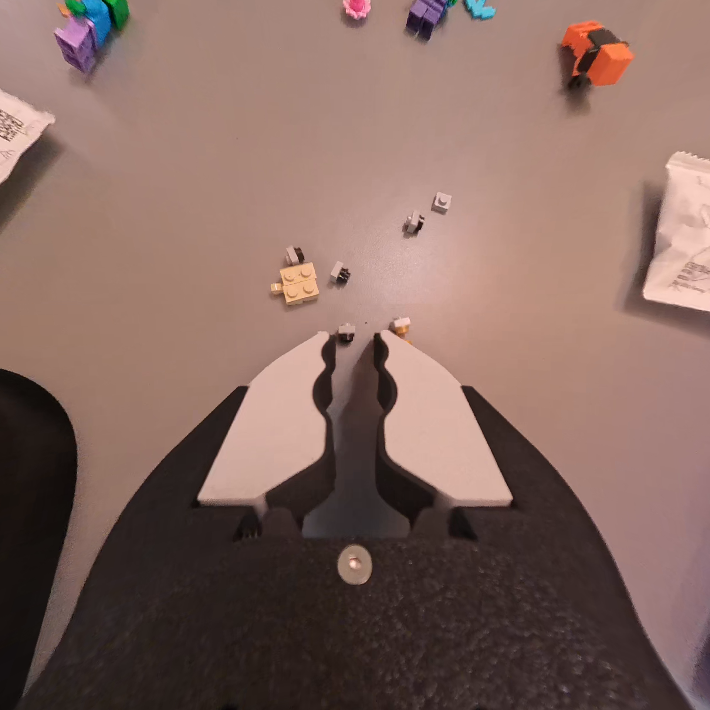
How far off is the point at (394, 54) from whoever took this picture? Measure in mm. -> Roughly 167mm.
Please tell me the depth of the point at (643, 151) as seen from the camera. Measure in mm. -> It's roughly 175mm from the lens.
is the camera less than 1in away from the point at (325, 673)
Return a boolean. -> false
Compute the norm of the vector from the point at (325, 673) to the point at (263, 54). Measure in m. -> ~0.24m
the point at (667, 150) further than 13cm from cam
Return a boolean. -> true
